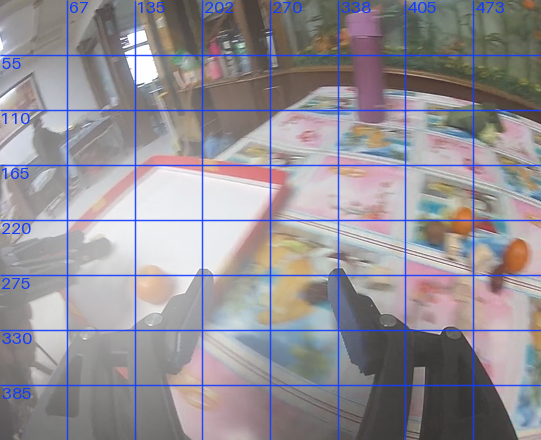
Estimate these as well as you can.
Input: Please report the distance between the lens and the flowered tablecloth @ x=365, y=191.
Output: 267 mm
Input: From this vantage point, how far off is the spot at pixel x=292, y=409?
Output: 120 mm
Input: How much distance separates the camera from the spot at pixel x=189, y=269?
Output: 222 mm
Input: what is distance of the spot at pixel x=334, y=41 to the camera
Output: 1049 mm
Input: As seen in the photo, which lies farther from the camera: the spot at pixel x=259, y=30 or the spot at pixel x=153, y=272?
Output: the spot at pixel x=259, y=30
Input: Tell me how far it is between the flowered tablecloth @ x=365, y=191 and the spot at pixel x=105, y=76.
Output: 4838 mm
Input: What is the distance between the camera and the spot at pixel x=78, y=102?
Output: 3111 mm
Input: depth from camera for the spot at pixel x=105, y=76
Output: 2949 mm
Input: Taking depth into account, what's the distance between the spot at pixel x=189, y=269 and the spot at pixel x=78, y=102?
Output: 5262 mm
